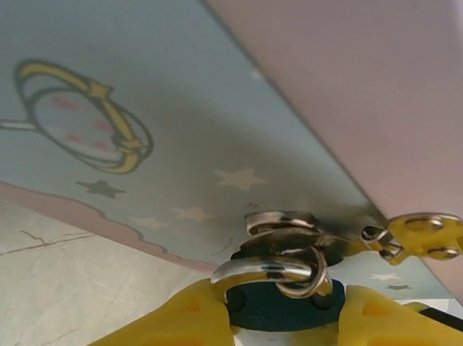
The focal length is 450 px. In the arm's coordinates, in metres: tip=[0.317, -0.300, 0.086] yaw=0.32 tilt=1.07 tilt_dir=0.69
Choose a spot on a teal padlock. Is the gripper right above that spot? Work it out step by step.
Teal padlock: at (273, 310)
Going straight down, the gripper lands at: (84, 255)
Offset right in the picture: about -0.008 m (measured in the arm's xy plane; from this camera angle, the point appears right of the landing spot)
Offset up in the picture: about 0.005 m (measured in the arm's xy plane; from this camera angle, the point appears below the landing spot)
Picture right, in the arm's axes = (cos(yaw), sin(yaw)) = (cos(0.32), sin(0.32)) = (0.949, 0.315)
Picture up, in the arm's axes = (-sin(yaw), cos(yaw)) = (-0.315, 0.949)
Move = offset right * picture right + offset up * picture up = -0.008 * (0.949, 0.315) + 0.005 * (-0.315, 0.949) = (-0.009, 0.002) m
Goal = tip + move = (0.317, -0.300) + (-0.009, 0.002) = (0.308, -0.298) m
Length of the move = sqrt((-0.009)^2 + 0.002^2) = 0.009 m
Lined up (within 0.02 m)? 0.009 < 0.02, so yes
